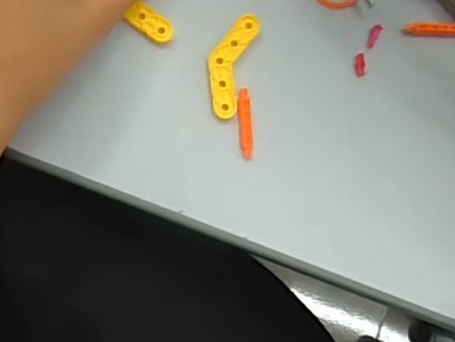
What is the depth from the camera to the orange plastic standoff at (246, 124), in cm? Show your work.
Edges: (242, 88), (248, 159)
True size across the line of sight ≈ 3.9 cm
Size in pixels = √((248 - 242)² + (159 - 88)²) = 71 px
Focal length ≈ 620 px
Distance = focal length × true size / size in pixels = 620 × 3.9 / 71 = 34.1 cm
